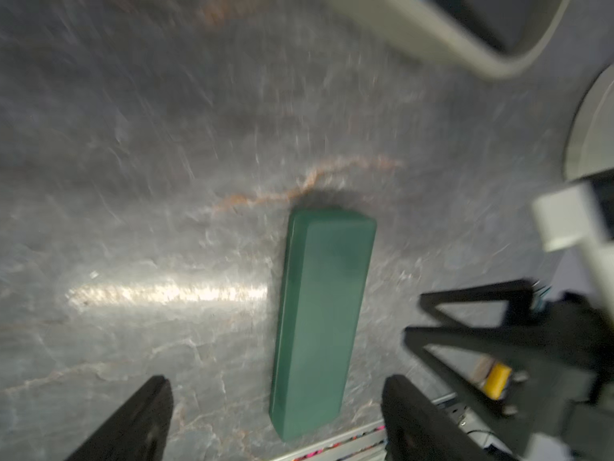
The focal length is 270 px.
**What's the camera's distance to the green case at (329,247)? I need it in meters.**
It's roughly 0.204 m from the lens.

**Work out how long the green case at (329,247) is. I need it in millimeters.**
Best guess, 199 mm.

